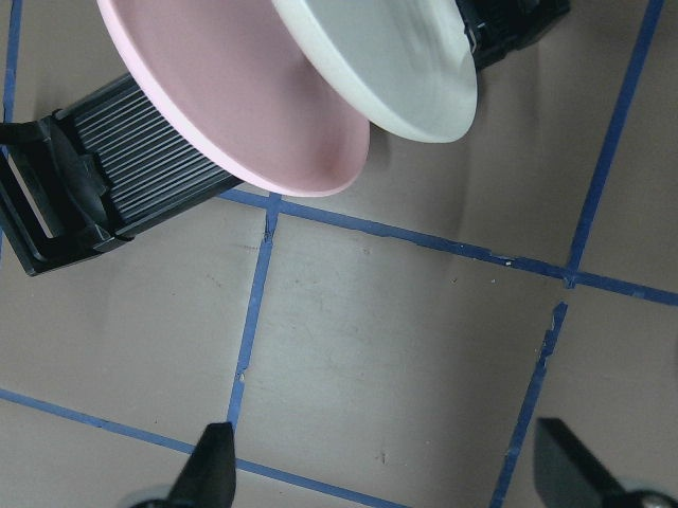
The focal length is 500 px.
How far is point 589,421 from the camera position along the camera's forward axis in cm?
40.3

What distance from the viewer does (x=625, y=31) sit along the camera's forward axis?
340 mm

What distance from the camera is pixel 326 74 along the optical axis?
217 millimetres

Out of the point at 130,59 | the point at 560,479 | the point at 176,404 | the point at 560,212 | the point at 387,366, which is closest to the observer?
the point at 560,479

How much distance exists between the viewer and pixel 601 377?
394 millimetres

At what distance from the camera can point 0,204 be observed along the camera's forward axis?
1.129ft

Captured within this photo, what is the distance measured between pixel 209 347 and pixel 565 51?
14.20 inches

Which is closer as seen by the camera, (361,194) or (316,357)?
(361,194)

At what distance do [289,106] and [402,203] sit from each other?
12.2 centimetres

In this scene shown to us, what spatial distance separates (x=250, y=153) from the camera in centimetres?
26.1

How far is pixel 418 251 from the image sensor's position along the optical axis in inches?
15.33

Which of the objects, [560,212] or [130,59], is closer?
[130,59]

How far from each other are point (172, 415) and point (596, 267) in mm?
379

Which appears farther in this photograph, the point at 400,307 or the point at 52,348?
the point at 52,348

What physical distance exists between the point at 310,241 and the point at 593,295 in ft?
0.733

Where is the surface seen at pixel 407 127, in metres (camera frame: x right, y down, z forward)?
(0.029, -0.060, 0.237)

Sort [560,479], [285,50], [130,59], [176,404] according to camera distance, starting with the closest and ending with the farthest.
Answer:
[560,479] → [130,59] → [285,50] → [176,404]

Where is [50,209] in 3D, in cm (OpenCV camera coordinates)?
(-22.6, -3.3, 37.6)

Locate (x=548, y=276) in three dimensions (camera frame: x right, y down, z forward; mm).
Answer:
(155, 18, 382)

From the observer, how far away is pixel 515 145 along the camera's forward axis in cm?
36.6

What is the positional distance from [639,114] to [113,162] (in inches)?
15.43

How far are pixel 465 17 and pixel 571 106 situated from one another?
0.101 metres

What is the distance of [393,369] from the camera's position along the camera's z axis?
0.411m
